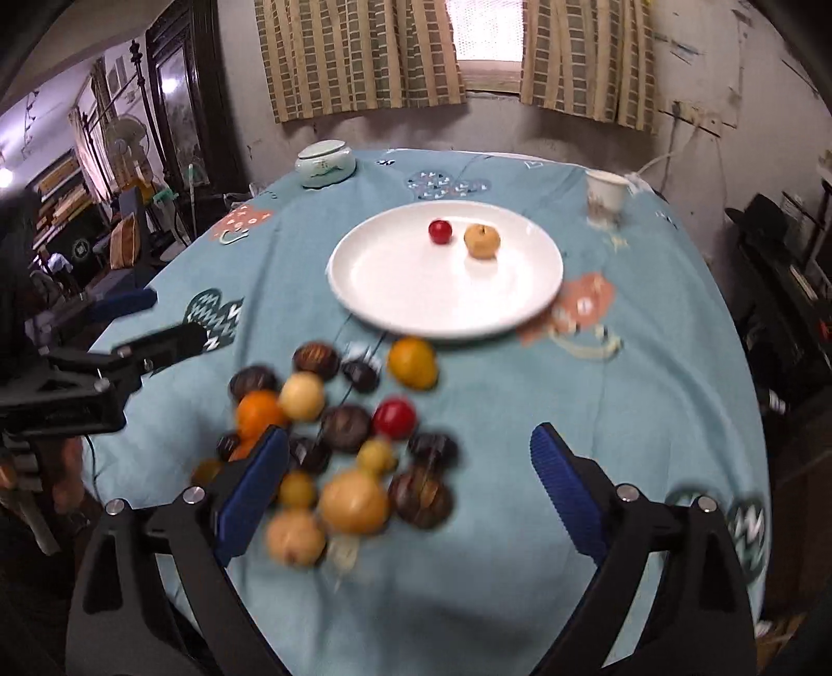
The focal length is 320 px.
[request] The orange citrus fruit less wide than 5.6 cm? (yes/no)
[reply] Yes.
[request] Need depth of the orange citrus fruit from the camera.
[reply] ~24.2 cm.
